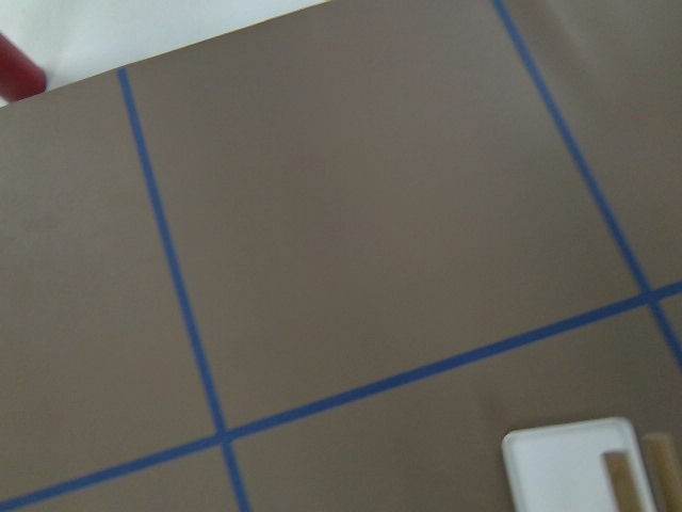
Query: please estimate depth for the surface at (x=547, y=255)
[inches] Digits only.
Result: 17.8
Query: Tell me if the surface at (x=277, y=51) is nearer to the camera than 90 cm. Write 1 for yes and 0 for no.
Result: 1
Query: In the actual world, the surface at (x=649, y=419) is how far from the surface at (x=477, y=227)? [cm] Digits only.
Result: 21.6
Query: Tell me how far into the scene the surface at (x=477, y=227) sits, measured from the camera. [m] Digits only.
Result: 0.461
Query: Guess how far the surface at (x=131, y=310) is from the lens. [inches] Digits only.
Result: 18.2
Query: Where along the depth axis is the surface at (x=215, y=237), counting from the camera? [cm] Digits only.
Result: 47.3
